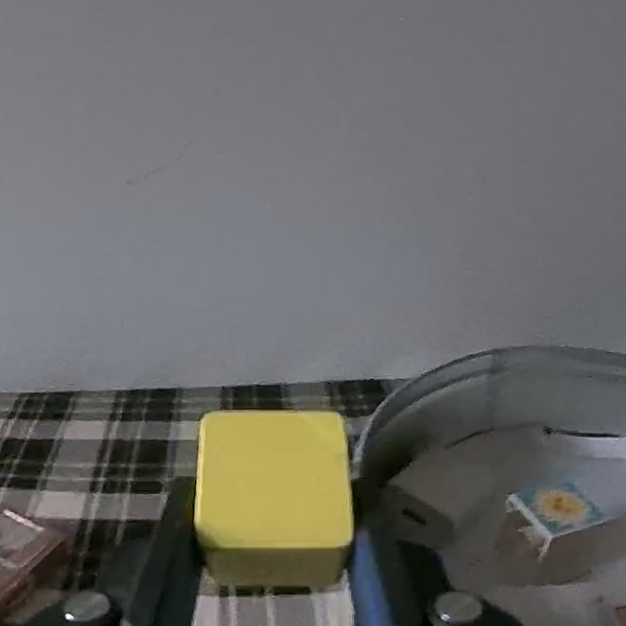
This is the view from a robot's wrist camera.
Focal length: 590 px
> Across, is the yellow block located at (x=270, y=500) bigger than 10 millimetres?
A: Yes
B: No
A: Yes
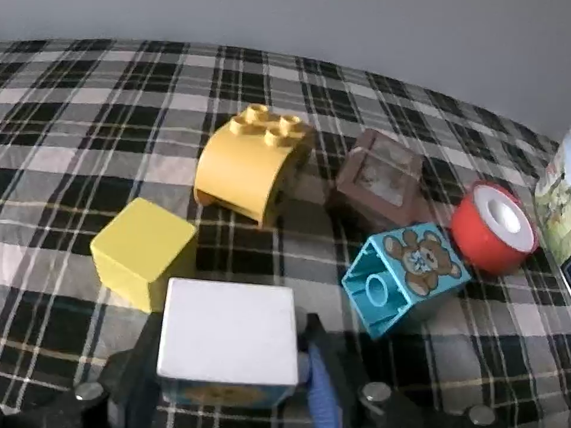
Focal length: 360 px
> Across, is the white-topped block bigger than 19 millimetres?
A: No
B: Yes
B: Yes
